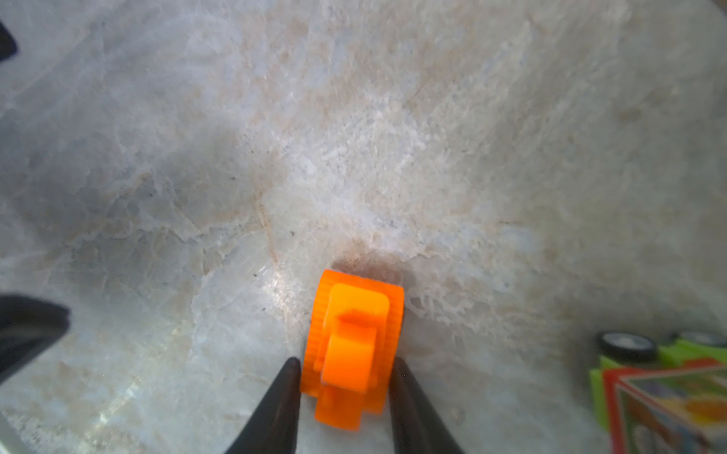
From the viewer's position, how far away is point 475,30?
90 millimetres

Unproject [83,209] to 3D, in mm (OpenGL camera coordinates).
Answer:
(-114, 7, -111)

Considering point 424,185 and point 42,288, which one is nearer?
point 424,185

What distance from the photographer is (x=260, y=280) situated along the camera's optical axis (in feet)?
0.337

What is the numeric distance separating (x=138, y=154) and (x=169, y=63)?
0.038m

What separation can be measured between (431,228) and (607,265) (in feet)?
0.199

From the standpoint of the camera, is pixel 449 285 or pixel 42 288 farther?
pixel 42 288

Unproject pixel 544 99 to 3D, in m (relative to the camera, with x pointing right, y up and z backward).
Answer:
(0.070, 0.042, -0.089)

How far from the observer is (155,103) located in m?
0.106

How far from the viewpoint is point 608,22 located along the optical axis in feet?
0.281

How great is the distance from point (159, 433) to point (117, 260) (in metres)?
0.072

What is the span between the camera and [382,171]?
9.6 centimetres

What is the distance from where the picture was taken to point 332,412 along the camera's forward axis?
76mm

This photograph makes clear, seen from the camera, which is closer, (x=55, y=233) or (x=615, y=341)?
(x=615, y=341)

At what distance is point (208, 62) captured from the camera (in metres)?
0.102

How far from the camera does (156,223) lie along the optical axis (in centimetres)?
10.7

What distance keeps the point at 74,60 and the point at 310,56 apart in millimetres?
104

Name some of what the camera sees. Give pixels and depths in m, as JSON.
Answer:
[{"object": "green car", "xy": [629, 347], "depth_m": 0.079}, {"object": "orange car", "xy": [356, 345], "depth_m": 0.066}]
